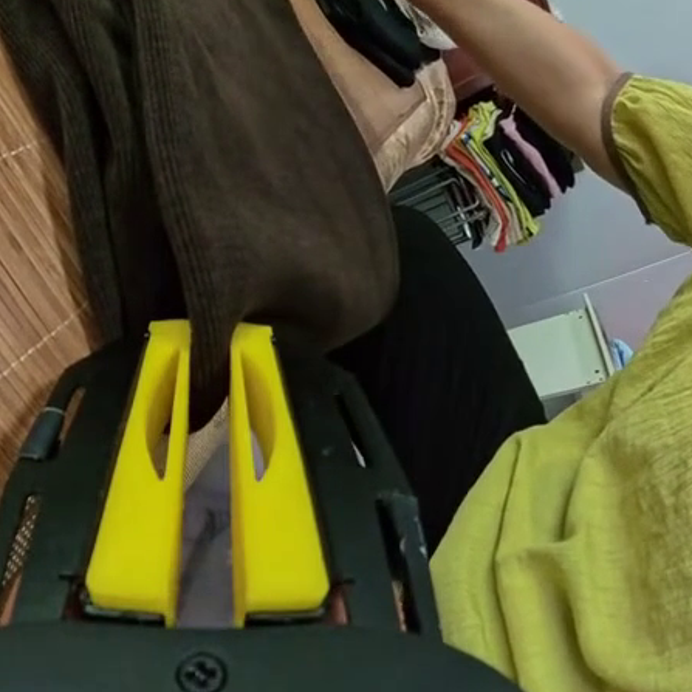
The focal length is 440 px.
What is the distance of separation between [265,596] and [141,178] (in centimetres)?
14.6

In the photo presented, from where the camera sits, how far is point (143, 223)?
0.147 meters

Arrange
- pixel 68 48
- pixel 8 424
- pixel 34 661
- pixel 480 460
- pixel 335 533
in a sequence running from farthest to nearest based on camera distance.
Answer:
pixel 480 460, pixel 68 48, pixel 8 424, pixel 335 533, pixel 34 661

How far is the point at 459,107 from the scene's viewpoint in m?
1.433

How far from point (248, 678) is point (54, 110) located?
0.207 meters

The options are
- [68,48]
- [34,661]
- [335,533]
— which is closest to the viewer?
[34,661]

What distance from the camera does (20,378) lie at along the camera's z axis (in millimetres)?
115

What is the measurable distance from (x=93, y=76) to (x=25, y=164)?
47 millimetres

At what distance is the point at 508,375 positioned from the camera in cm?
46.5

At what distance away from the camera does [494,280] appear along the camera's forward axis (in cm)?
203.1

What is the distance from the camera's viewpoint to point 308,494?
0.265 feet

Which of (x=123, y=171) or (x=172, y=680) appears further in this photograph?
(x=123, y=171)

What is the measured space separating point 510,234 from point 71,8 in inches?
57.50

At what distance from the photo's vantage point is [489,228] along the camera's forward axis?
1.439 meters

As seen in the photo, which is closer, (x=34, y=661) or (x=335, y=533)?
(x=34, y=661)

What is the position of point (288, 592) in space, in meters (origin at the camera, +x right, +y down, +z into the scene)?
(-0.007, 0.039, 0.064)

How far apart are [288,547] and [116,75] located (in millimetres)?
177

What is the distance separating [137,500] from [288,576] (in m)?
0.030

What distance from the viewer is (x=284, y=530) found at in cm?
7.3

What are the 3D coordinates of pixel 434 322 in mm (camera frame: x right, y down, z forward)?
(89, -23, 447)

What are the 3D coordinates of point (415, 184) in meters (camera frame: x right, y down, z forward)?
(0.253, -0.525, 1.434)

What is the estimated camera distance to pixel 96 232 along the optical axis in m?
0.143

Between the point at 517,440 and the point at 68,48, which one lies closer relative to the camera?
the point at 68,48
